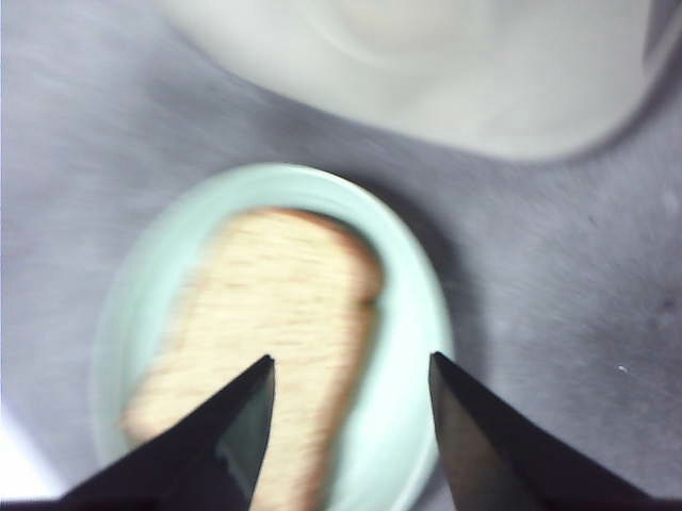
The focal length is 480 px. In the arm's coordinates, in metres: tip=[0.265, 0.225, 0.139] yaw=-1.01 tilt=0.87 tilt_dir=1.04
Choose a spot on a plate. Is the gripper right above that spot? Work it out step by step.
Plate: at (387, 449)
Where the gripper would land: (466, 401)
Gap right in the picture ≈ -0.038 m
Gap up in the picture ≈ -0.021 m
Picture right, in the arm's axes = (cos(yaw), sin(yaw)) = (cos(-1.01), sin(-1.01)) = (0.532, -0.847)
Picture up, in the arm's axes = (-sin(yaw), cos(yaw)) = (0.847, 0.532)
Move = gap right · picture right + gap up · picture up = -0.038 · (0.532, -0.847) + (-0.021) · (0.847, 0.532) = (-0.038, 0.021) m
Goal = tip + move = (0.265, 0.225) + (-0.038, 0.021) = (0.227, 0.246) m
Distance to move = √((-0.038)² + 0.021²) = 0.043 m
Lined up (within 0.02 m)? 0.043 ≥ 0.02, so no
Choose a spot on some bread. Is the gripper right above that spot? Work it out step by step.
Bread: at (285, 286)
Where the gripper would land: (466, 401)
Gap right in the picture ≈ -0.078 m
Gap up in the picture ≈ 0.054 m
Picture right, in the arm's axes = (cos(yaw), sin(yaw)) = (cos(-1.01), sin(-1.01)) = (0.532, -0.847)
Picture up, in the arm's axes = (-sin(yaw), cos(yaw)) = (0.847, 0.532)
Move = gap right · picture right + gap up · picture up = -0.078 · (0.532, -0.847) + 0.054 · (0.847, 0.532) = (0.004, 0.095) m
Goal = tip + move = (0.265, 0.225) + (0.004, 0.095) = (0.269, 0.320) m
Distance to move = √(0.004² + 0.095²) = 0.095 m
Lined up (within 0.02 m)? 0.095 ≥ 0.02, so no
